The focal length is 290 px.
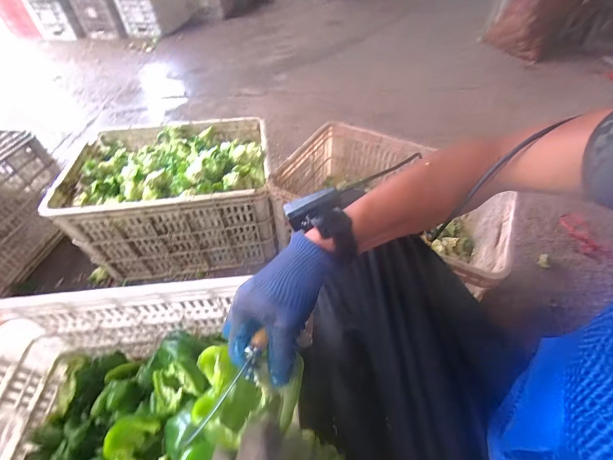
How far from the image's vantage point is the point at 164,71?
64.66 inches

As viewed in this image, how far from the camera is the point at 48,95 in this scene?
1.739m

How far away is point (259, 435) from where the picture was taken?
0.256 meters

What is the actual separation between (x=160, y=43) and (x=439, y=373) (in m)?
2.502

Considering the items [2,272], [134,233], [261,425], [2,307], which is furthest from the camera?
[2,272]

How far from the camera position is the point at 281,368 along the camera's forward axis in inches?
11.81

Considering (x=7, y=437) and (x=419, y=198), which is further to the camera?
(x=7, y=437)

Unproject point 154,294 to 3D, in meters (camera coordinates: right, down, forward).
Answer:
(-0.252, 0.107, 0.488)

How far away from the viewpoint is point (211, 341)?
0.598 m

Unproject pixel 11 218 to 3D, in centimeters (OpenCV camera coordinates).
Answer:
(-82.6, -3.2, 82.2)

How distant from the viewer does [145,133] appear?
2.819ft

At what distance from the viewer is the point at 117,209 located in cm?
64.3

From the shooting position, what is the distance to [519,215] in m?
0.477

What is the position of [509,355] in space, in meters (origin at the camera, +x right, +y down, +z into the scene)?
(0.267, 0.166, 0.387)

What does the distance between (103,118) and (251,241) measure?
118.9cm

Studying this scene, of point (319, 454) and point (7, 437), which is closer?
point (319, 454)

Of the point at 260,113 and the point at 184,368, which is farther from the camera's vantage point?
the point at 260,113

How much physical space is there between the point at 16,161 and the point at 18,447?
0.731 metres

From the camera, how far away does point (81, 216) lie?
2.138 ft

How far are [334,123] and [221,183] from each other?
1.144ft

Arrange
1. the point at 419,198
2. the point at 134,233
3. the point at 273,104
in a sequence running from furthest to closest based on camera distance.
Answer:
the point at 273,104 → the point at 134,233 → the point at 419,198

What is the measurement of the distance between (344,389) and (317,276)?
0.975 ft

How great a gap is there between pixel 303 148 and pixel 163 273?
520mm
